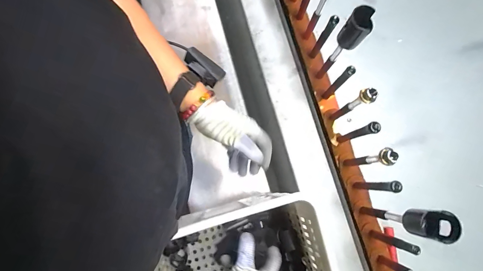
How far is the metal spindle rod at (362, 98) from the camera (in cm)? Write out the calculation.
Edge pixels: (329, 117), (378, 93)
Actual size ≈ 10.8 cm
Size in the image = sqrt((378 - 329)^2 + (117 - 93)^2) = 55 px
Focal length ≈ 260 px
Distance = focal length * actual size / size in the image = 260 * 10.8 / 55 = 51.1 cm
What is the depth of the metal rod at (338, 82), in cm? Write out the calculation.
Edge pixels: (322, 98), (354, 67)
Actual size ≈ 9.4 cm
Size in the image = sqrt((354 - 322)^2 + (98 - 67)^2) = 45 px
Distance = focal length * actual size / size in the image = 260 * 9.4 / 45 = 54.3 cm
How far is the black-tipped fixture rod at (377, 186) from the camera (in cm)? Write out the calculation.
Edge pixels: (352, 186), (402, 186)
Actual size ≈ 9.7 cm
Size in the image = 402 - 352 = 50 px
Distance = focal length * actual size / size in the image = 260 * 9.7 / 50 = 50.4 cm
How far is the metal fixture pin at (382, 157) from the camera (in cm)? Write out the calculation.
Edge pixels: (343, 160), (397, 159)
Actual size ≈ 10.2 cm
Size in the image = sqrt((397 - 343)^2 + (160 - 159)^2) = 54 px
Distance = focal length * actual size / size in the image = 260 * 10.2 / 54 = 49.1 cm
